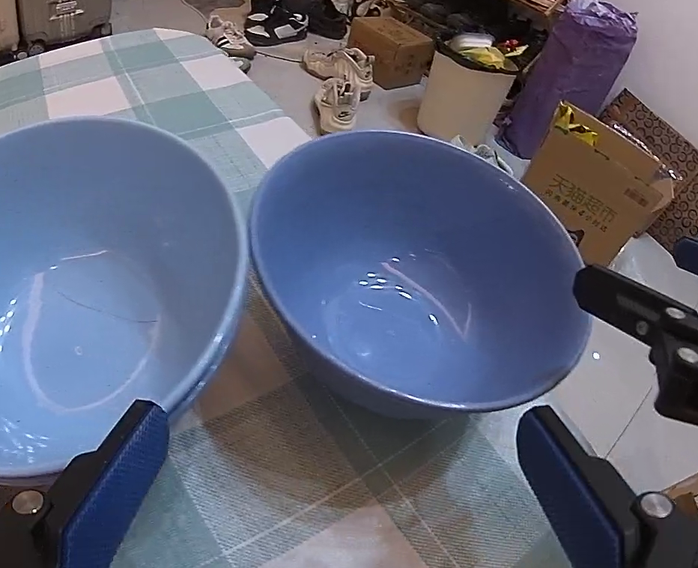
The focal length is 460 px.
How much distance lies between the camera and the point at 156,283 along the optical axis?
0.28m

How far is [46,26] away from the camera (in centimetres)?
141.9

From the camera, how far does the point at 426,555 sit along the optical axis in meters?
0.24

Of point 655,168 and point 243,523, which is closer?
point 243,523

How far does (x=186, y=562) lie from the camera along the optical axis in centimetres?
20.9

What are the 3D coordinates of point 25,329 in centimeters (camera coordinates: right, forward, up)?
(-20.9, 24.3, -3.0)

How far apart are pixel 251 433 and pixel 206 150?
0.902ft

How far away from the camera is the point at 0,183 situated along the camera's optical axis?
0.744 ft

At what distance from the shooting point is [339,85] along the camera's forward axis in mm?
1598

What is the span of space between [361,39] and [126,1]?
1434 millimetres

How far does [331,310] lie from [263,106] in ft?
0.97

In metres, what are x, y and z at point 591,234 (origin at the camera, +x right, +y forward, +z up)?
(0.749, 1.275, 0.149)

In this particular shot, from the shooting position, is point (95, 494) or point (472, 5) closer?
point (95, 494)

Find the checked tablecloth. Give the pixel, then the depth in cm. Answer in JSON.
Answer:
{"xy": [338, 557], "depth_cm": 23.0}

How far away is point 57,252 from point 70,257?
1.0 centimetres

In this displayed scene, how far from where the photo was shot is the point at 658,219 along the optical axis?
1579 mm

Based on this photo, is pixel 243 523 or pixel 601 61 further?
pixel 601 61

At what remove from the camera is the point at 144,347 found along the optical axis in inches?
10.23

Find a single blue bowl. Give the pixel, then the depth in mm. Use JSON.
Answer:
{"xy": [413, 279], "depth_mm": 346}
